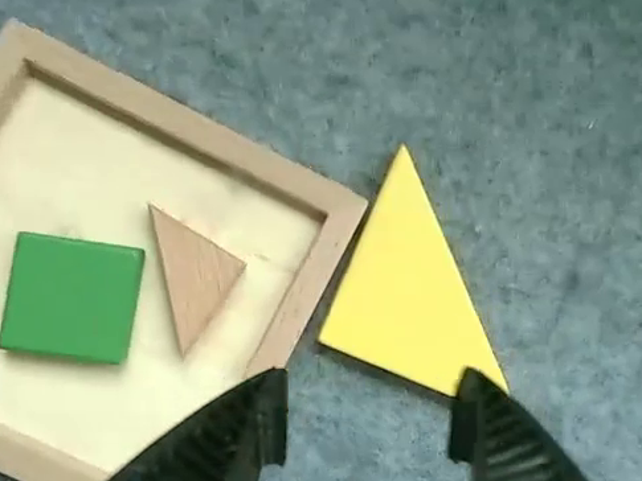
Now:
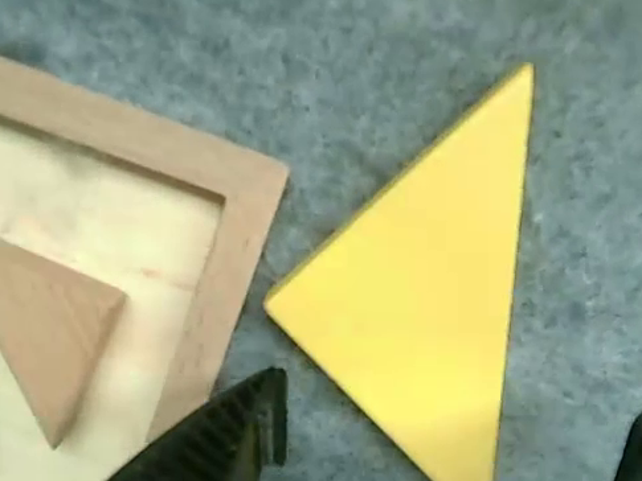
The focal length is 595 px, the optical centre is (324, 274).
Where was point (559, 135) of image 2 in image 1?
[491, 181]
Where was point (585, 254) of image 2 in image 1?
[507, 254]
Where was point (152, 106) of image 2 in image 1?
[247, 140]
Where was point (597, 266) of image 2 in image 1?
[515, 262]
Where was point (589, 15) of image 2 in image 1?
[506, 115]
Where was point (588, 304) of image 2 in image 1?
[511, 286]
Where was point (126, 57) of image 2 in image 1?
[235, 111]
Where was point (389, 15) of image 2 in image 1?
[392, 104]
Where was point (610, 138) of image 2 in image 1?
[520, 186]
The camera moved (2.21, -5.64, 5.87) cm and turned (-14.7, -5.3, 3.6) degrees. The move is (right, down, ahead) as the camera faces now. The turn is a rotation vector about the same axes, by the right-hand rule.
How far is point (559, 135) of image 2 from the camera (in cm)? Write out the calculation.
Same point in image 1: (491, 181)
Lens distortion: small
Corrected for the turn = (491, 181) rotated by (14.7, 5.3, -3.6) degrees = (557, -6)
Shift in y = -6 - 135 = -141 px
Pixels from centre = -6 - 274 = -280 px
Depth = (focal length * move down - pixels from centre * move ahead) / shift = (595 * (-5.64) - (-280) * 5.87) / (-141) = (-3355.8 - (-1643.6)) / (-141) = -1712.2 / (-141) = 12.1 cm
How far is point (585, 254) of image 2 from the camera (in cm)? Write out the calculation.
Same point in image 1: (507, 254)
Lens distortion: small
Corrected for the turn = (507, 254) rotated by (14.7, 5.3, -3.6) degrees = (573, 78)
Shift in y = 78 - 254 = -176 px
Pixels from centre = 78 - 274 = -196 px
Depth = (focal length * move down - pixels from centre * move ahead) / shift = (595 * (-5.64) - (-196) * 5.87) / (-176) = (-3355.8 - (-1150.52)) / (-176) = -2205.28 / (-176) = 12.5 cm
